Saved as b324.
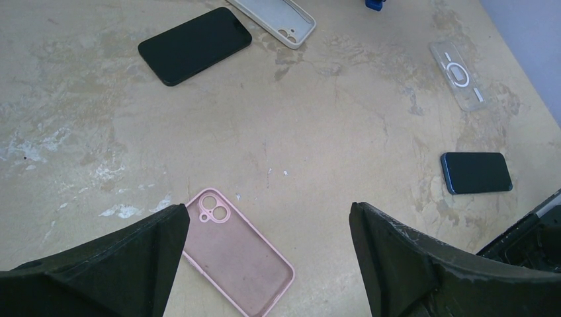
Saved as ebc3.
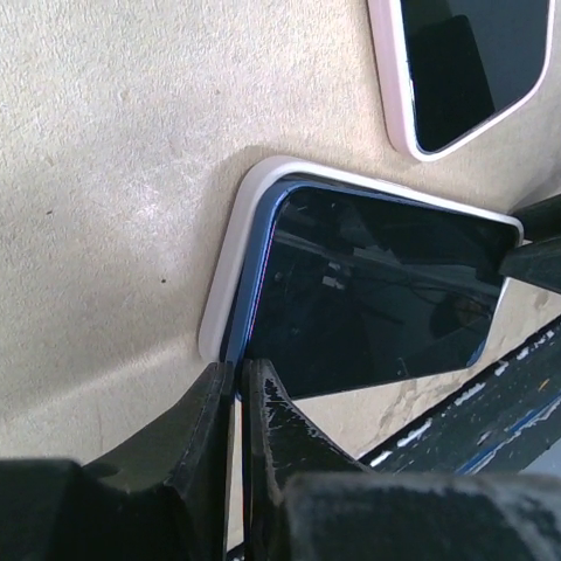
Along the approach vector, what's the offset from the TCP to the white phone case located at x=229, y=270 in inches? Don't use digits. one inch
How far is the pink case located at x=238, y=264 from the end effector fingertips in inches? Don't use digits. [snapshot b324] eight inches
